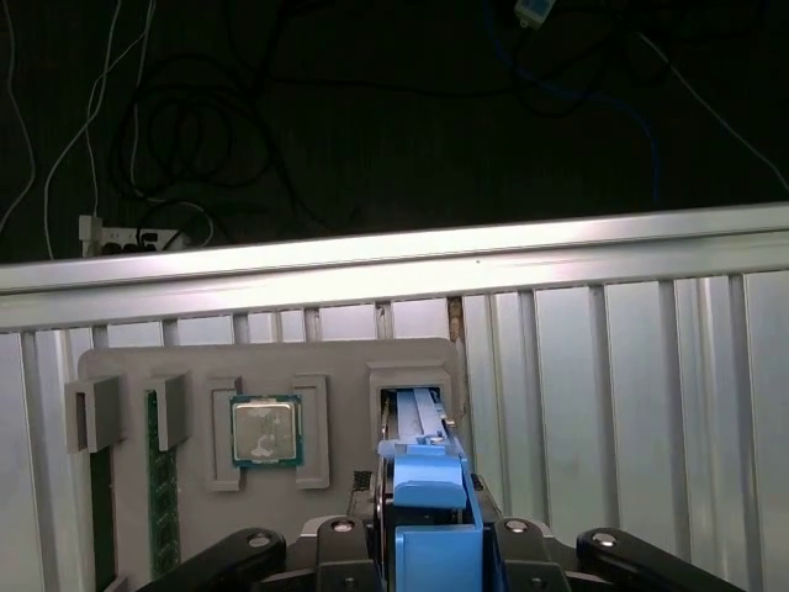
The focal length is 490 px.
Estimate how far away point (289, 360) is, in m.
0.264
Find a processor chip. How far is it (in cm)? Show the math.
Location: (266, 422)
Endpoints: (265, 397), (267, 465)
Size in the image = √((267 − 265)² + (465 − 397)²) = 68 px
True size ≈ 3.5 cm
Distance from the camera = focal length × true size ÷ size in the image = 490 × 3.5 ÷ 68 = 25.2 cm
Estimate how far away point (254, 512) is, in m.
0.264
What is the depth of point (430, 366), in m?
0.253
